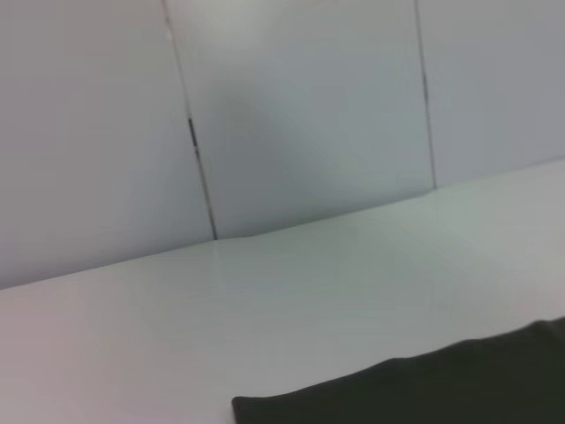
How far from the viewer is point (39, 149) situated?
788 millimetres

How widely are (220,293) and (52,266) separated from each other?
324 mm

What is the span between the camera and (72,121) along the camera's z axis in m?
0.788

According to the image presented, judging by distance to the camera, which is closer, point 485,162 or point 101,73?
point 101,73

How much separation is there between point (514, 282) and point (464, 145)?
436mm

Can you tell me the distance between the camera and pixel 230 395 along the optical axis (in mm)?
448

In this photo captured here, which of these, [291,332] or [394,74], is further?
[394,74]

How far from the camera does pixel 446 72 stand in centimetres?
90.4

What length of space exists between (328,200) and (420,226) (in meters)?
0.176

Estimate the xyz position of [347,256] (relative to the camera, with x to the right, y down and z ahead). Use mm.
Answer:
(94, 55, 712)

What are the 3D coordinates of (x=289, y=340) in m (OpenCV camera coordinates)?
(0.012, 0.121, 0.522)

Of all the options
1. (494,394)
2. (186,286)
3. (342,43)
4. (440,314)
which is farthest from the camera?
(342,43)

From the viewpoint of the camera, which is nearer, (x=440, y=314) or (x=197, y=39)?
(x=440, y=314)

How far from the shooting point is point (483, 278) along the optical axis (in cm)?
58.0

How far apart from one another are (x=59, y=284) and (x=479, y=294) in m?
0.588

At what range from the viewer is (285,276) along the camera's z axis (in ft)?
2.236

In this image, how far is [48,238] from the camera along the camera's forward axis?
82.2 centimetres

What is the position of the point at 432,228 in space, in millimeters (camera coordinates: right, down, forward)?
(219, 18, 760)

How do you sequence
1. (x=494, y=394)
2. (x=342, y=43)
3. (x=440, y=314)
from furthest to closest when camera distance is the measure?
(x=342, y=43), (x=440, y=314), (x=494, y=394)

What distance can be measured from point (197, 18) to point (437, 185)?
48.3 centimetres

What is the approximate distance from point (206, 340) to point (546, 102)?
2.532 feet

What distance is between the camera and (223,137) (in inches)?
33.02

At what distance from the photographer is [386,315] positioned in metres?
0.536
